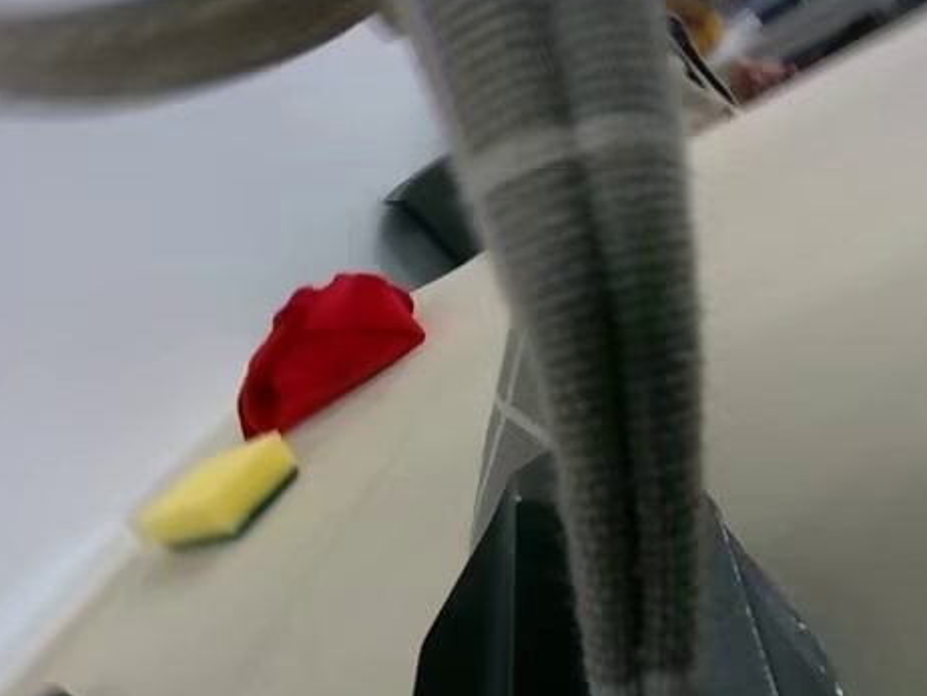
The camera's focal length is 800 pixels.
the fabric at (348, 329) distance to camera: 25.2 in
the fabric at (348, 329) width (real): 3.5 in
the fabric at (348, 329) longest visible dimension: 6.2 in
